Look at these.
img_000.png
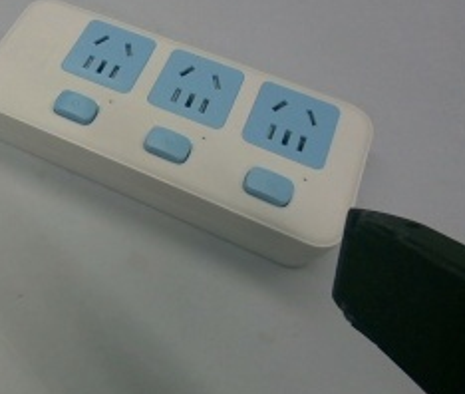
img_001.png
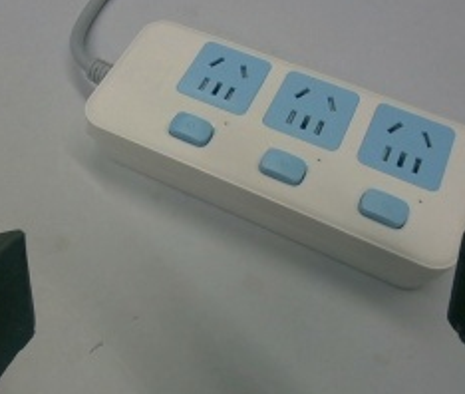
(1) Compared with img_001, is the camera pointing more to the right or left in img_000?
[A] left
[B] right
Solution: [B]
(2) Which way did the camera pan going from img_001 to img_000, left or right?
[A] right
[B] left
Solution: [A]
